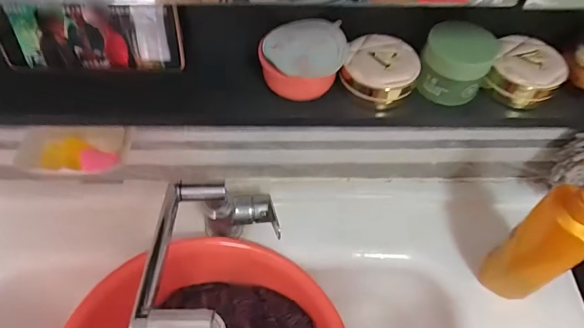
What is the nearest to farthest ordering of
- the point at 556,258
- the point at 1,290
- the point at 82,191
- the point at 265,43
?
the point at 265,43
the point at 556,258
the point at 1,290
the point at 82,191

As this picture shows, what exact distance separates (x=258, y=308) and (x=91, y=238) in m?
0.305

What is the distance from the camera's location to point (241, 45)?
1.423 ft

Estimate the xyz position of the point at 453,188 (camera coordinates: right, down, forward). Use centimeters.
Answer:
(25.8, 4.0, 69.1)

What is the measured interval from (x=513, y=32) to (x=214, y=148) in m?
0.385

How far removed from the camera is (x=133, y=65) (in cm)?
42.4

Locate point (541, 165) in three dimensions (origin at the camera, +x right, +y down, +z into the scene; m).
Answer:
(0.394, 0.002, 0.680)

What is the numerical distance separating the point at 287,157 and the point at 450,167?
247 millimetres

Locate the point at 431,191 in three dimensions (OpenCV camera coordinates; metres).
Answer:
(0.242, 0.047, 0.750)

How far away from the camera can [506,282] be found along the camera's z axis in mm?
554

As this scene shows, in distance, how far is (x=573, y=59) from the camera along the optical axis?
0.414 meters

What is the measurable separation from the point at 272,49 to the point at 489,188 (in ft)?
1.510

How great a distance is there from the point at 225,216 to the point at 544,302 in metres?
0.456

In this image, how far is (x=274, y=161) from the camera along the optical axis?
0.651m

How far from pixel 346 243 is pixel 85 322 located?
1.553 ft

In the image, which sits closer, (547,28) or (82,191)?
(547,28)

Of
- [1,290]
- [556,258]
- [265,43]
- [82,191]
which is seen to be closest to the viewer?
[265,43]

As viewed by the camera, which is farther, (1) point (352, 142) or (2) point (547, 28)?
(1) point (352, 142)

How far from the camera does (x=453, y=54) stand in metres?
0.378

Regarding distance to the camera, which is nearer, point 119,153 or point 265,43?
point 265,43

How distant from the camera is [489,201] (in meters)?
0.680

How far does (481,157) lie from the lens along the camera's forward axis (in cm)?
63.6

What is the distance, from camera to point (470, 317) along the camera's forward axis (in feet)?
1.946
